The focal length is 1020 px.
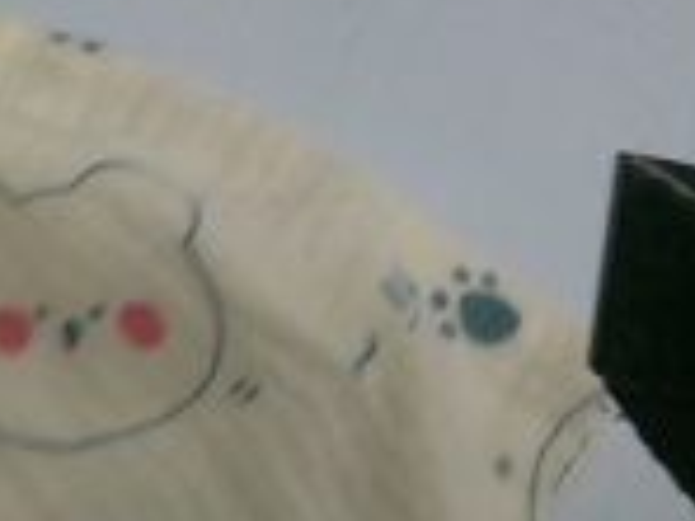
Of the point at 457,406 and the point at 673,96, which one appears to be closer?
the point at 457,406

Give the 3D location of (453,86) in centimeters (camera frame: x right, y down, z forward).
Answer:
(2.1, -3.7, 21.9)

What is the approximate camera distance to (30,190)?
0.168 metres

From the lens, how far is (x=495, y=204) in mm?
205

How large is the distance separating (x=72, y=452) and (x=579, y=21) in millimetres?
147

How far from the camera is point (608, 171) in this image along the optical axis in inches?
8.43

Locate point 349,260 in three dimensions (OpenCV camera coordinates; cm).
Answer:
(0.0, 0.0, 18.6)

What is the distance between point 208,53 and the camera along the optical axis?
0.213 m

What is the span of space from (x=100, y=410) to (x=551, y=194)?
0.320 ft

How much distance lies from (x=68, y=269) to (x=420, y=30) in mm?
100

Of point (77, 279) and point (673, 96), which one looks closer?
point (77, 279)

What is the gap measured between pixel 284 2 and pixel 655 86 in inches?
3.17

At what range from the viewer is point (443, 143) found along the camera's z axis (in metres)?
0.210

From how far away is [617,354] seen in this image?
0.111m

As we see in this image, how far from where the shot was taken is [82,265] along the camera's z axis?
16.8cm

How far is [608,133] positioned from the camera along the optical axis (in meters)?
0.219

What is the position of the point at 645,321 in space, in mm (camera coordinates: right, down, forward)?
(27, 5, 103)

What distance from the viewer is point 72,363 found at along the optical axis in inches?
6.55

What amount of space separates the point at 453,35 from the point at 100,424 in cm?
11.7

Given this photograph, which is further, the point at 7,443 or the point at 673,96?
the point at 673,96
